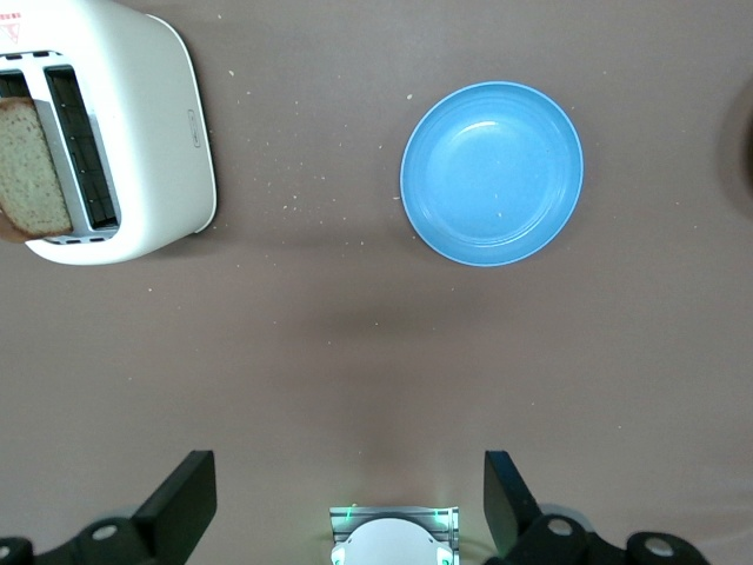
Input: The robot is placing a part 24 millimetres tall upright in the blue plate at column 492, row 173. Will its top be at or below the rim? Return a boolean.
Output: False
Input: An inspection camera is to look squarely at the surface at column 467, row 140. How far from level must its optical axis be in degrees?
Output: 88
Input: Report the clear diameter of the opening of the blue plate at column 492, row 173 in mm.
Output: 188
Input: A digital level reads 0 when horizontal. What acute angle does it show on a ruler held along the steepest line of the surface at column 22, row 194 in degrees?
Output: 87
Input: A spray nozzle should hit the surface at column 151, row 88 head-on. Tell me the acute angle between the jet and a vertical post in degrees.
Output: 90
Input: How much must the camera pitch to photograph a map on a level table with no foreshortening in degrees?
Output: 19
